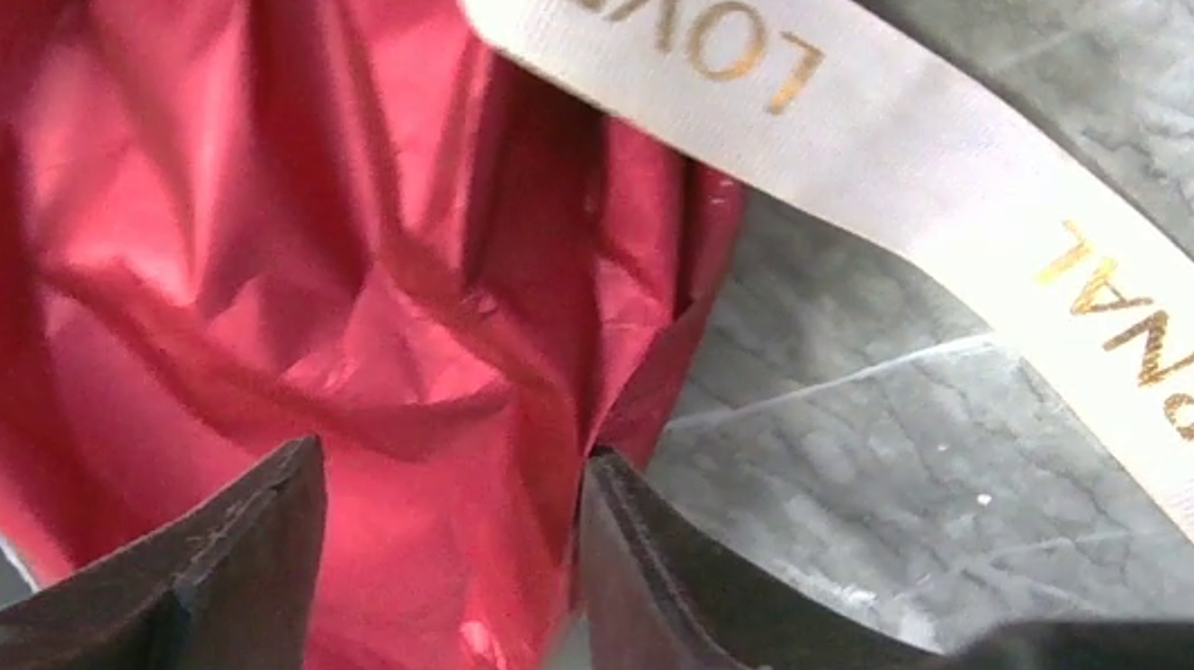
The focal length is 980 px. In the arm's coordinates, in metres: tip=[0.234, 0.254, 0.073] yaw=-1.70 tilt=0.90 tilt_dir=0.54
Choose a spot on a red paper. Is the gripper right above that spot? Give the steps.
Red paper: at (203, 219)
Where the gripper would land: (513, 439)
Gap right in the picture ≈ -0.040 m
Gap up in the picture ≈ 0.036 m
Picture right, in the arm's axes = (cos(yaw), sin(yaw)) = (cos(-1.70), sin(-1.70)) = (-0.129, -0.992)
Picture up, in the arm's axes = (-sin(yaw), cos(yaw)) = (0.992, -0.129)
Move = gap right * picture right + gap up * picture up = -0.040 * (-0.129, -0.992) + 0.036 * (0.992, -0.129) = (0.041, 0.035) m
Target = tip + move = (0.234, 0.254) + (0.041, 0.035) = (0.275, 0.289) m
Length of the move = sqrt(0.041^2 + 0.035^2) = 0.054 m
Lined up (within 0.02 m)? 0.054 >= 0.02, so no
